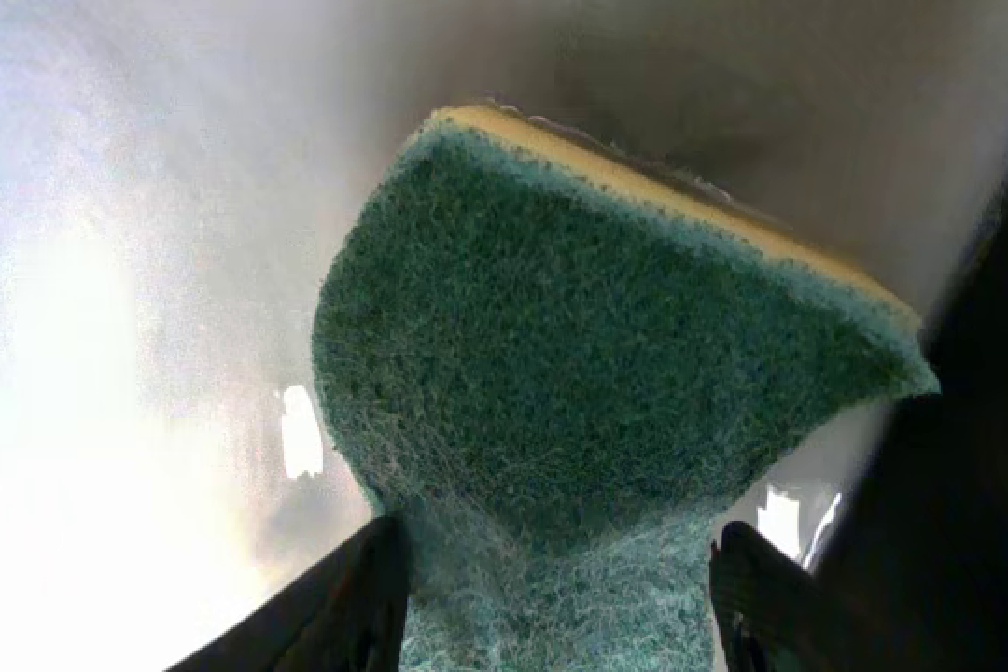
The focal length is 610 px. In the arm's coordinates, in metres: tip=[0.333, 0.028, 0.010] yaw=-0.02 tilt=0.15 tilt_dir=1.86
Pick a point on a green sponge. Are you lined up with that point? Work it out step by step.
Green sponge: pixel (588, 346)
Where the gripper would land: (553, 550)
Gap right in the image ≈ 0.005 m
Gap up in the image ≈ 0.039 m
Image right, in the arm's axes = (cos(yaw), sin(yaw)) = (cos(-0.02), sin(-0.02)) = (1.000, -0.020)
Image up, in the arm's axes = (-sin(yaw), cos(yaw)) = (0.020, 1.000)
Move = gap right × image right + gap up × image up = 0.005 × (1.000, -0.020) + 0.039 × (0.020, 1.000) = (0.006, 0.039) m
Goal = tip + move = (0.333, 0.028) + (0.006, 0.039) = (0.339, 0.067) m
Distance to move = √(0.006² + 0.039²) = 0.039 m
Lined up (within 0.02 m)? 0.039 ≥ 0.02, so no
